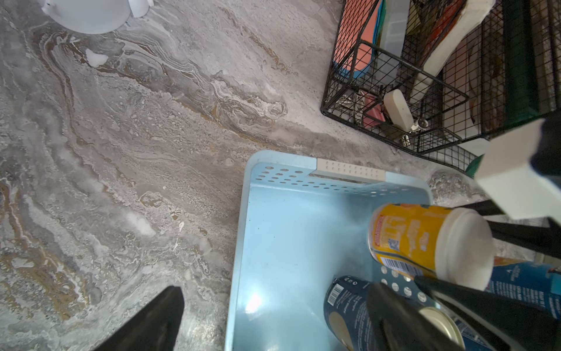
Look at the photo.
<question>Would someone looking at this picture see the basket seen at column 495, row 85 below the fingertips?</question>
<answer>no</answer>
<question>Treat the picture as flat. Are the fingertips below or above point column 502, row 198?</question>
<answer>below</answer>
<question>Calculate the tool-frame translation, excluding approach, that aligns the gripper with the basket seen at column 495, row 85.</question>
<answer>right 30.0 centimetres, up 7.4 centimetres</answer>
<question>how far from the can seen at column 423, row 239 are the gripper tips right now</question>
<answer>12.9 centimetres</answer>
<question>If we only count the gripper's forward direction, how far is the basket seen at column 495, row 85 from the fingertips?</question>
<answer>23.0 centimetres</answer>
